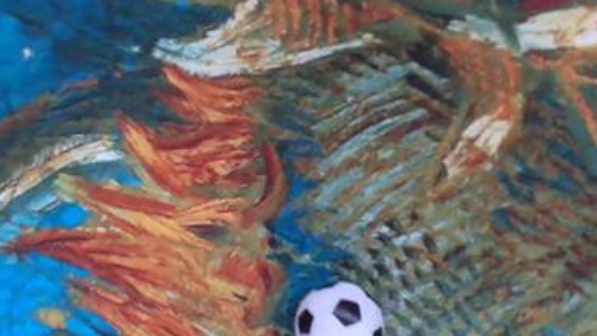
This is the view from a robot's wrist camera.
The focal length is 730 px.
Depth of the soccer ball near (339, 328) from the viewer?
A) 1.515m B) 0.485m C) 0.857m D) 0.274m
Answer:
D) 0.274m
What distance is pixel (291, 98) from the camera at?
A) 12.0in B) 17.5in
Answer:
A) 12.0in
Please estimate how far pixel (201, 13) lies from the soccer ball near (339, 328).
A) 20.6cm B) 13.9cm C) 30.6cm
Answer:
B) 13.9cm
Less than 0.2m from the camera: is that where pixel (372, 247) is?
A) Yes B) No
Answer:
B) No
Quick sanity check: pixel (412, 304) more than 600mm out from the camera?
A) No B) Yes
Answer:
A) No
